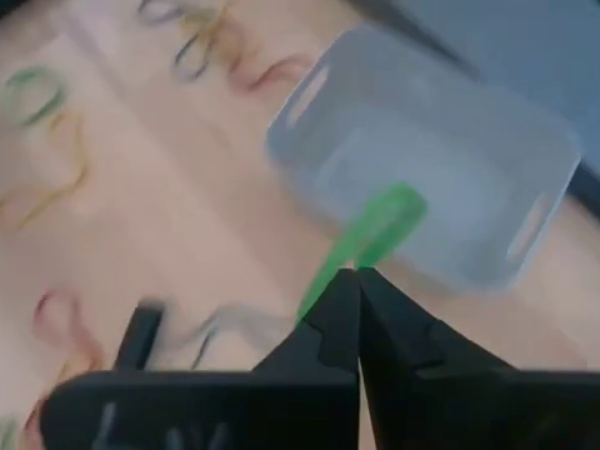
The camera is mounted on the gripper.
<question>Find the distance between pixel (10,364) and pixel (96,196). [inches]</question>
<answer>5.9 in</answer>
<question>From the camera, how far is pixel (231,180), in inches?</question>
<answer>14.3 in</answer>
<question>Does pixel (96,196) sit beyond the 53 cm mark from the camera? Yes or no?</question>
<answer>no</answer>
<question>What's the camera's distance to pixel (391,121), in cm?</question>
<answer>37.2 cm</answer>
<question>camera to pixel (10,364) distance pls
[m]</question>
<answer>0.324 m</answer>
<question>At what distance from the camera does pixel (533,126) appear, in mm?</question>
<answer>294 mm</answer>
